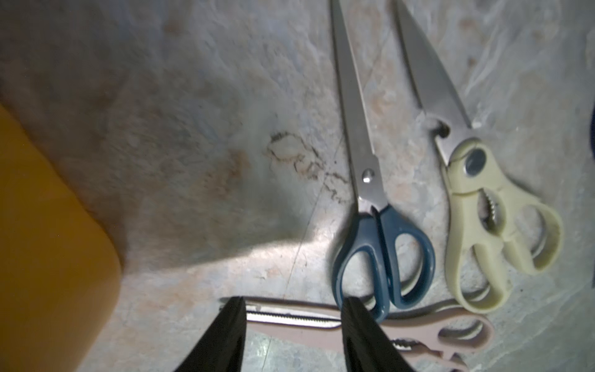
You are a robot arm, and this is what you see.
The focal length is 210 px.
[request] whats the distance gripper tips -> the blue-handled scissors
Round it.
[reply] 6 cm away.
